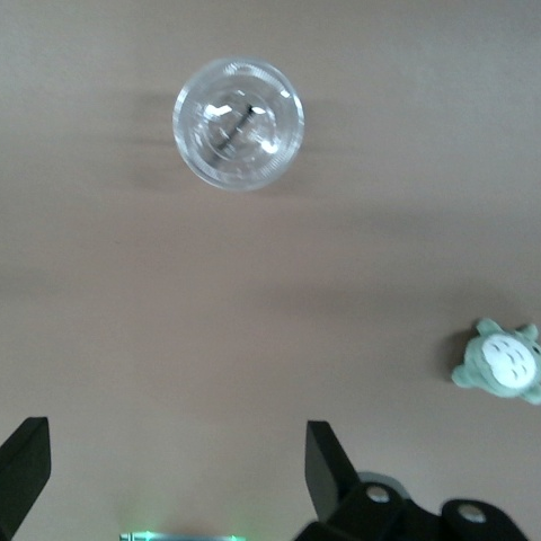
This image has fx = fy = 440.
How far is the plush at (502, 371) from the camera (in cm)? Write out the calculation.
Real span: about 7.9 cm
Edges: (497, 394), (511, 331)
Apparent span = sqrt((511 - 497)^2 + (394 - 331)^2) = 65 px
Distance = focal length * real span / apparent span = 440 * 7.9 / 65 = 53.5 cm
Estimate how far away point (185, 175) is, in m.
0.488
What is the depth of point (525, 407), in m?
0.594
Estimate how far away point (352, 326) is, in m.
0.551
